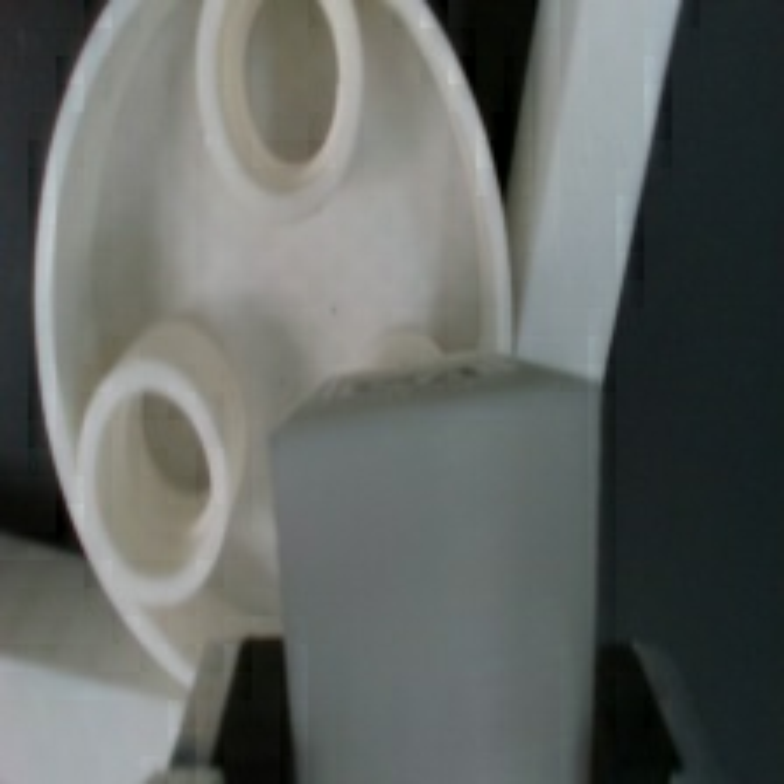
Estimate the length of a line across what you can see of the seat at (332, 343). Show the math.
Real size ~ 10.3 cm
Edge pixels: (36, 343), (509, 343)
Size in pixels = 509 - 36 = 473 px
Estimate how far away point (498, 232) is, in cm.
12.0
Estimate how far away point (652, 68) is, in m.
0.116
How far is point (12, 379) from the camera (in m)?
0.147
